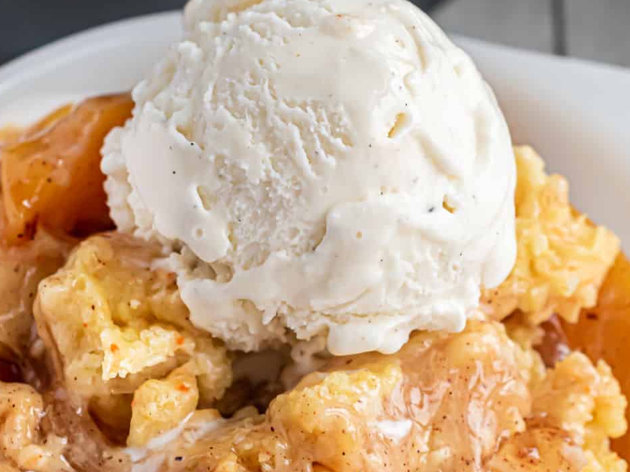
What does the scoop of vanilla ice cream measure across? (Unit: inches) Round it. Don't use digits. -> two inches
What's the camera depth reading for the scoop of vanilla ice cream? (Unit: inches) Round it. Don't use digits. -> twelve inches
